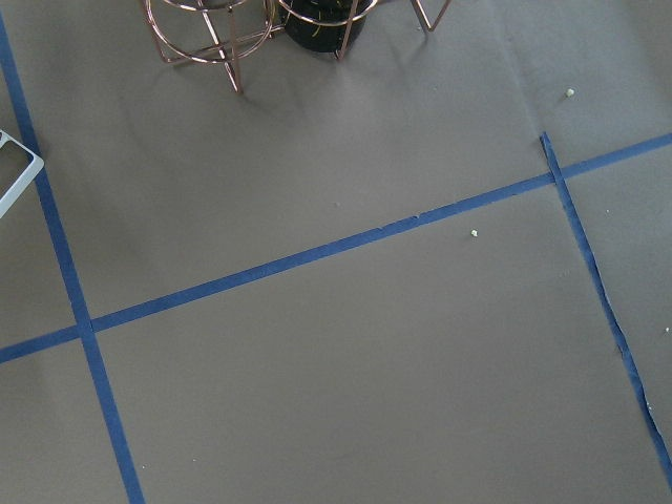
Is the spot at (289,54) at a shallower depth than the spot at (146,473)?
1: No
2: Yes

1

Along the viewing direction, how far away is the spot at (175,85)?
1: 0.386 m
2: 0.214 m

1

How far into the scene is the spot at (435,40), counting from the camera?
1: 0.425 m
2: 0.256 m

1

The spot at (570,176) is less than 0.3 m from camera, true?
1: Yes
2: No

2

